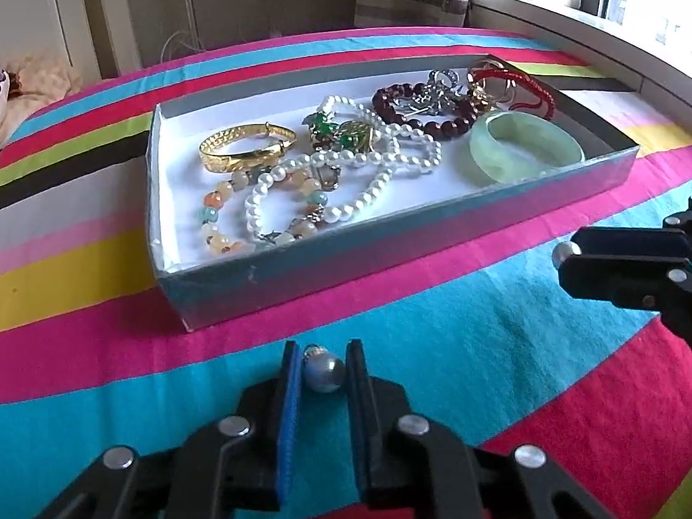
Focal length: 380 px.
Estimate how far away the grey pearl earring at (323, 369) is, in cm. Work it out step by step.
Physical span ≈ 1.6 cm
Edges: (323, 347), (323, 393)
Span in pixels = 393 − 347 = 46 px
Depth = focal length × physical span ÷ span in pixels = 380 × 1.6 ÷ 46 = 13.2 cm
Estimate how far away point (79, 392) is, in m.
0.125
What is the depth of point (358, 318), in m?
0.147
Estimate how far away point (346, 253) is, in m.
0.141
